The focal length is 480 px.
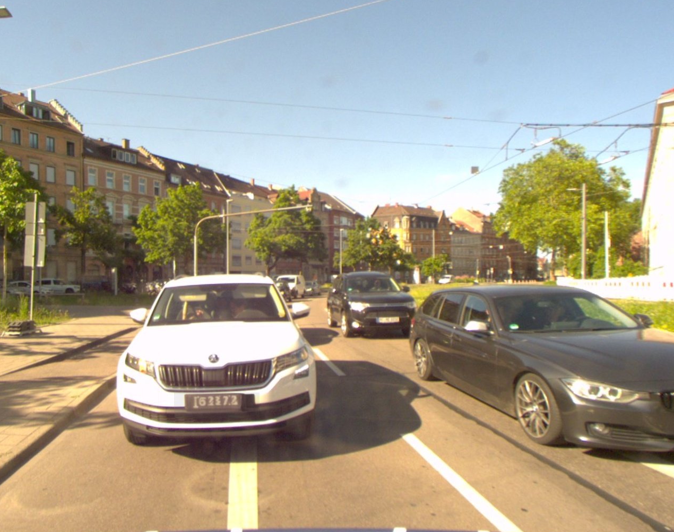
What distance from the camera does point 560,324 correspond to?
649cm

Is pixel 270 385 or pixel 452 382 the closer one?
pixel 270 385

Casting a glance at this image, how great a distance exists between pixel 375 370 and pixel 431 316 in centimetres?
192

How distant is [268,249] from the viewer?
55378 millimetres

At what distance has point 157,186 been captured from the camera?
62.6 meters

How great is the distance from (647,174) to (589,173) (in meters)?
7.09

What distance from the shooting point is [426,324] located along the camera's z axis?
760 cm

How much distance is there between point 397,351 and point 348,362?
5.69ft

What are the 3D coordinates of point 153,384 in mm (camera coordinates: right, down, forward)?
(-1489, 956, 3646)

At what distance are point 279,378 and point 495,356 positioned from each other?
2479 mm

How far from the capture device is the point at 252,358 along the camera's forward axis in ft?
13.8

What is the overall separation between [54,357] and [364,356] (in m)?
6.65

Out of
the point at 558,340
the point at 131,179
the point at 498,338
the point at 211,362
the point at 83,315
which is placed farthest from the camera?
the point at 131,179

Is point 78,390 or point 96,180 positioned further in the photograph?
point 96,180

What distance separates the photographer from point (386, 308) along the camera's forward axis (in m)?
11.9

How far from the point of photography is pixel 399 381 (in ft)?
26.5

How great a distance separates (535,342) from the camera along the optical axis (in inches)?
255

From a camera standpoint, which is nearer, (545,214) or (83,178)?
(83,178)

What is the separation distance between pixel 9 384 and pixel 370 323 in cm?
779

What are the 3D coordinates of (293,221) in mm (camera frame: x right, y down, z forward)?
(-5797, -5243, 58507)

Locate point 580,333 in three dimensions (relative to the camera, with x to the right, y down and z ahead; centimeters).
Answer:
(255, 75, 593)

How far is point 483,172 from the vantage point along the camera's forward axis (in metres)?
20.9

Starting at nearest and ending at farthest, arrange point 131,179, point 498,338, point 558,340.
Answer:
point 558,340
point 498,338
point 131,179
